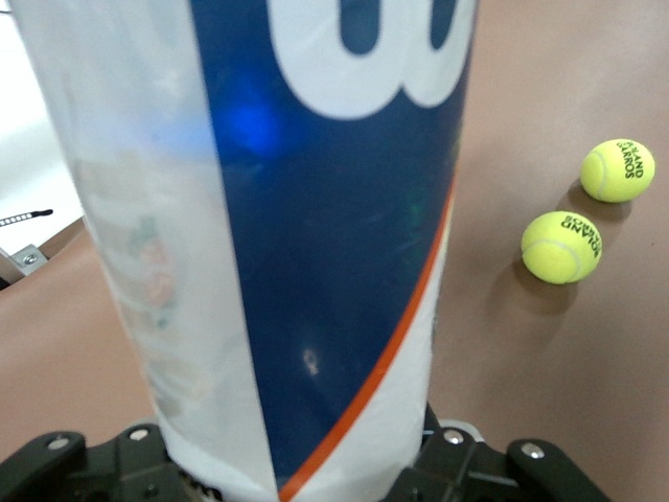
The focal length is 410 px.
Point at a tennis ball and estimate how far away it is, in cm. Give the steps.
Location: (560, 245)
Edges: (561, 211), (561, 283)
Size in pixels = 283 - 211 = 72 px
Real size ~ 6.8 cm
Depth = focal length * real size / size in pixels = 410 * 6.8 / 72 = 38.7 cm
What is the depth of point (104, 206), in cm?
5.8
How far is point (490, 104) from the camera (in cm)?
56.2
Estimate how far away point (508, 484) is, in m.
0.098
